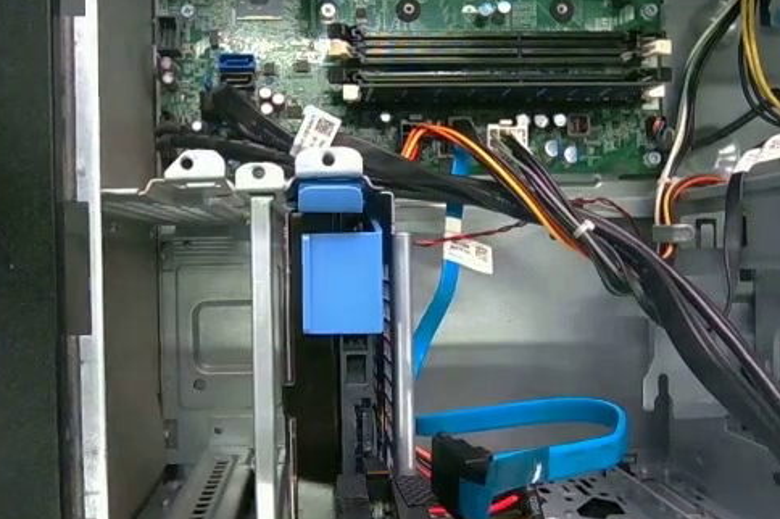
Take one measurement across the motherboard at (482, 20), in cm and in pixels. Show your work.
Actual size ≈ 24.6 cm
Edges: (157, 20), (661, 20)
Size in the image = 661 - 157 = 504 px
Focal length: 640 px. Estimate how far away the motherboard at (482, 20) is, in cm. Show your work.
Distance from the camera = focal length * actual size / size in the image = 640 * 24.6 / 504 = 31.2 cm
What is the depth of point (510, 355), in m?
0.330
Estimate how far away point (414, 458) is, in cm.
17.8
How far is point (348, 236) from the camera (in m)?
0.167
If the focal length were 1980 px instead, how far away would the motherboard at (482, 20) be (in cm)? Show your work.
Distance from the camera = focal length * actual size / size in the image = 1980 * 24.6 / 504 = 96.6 cm
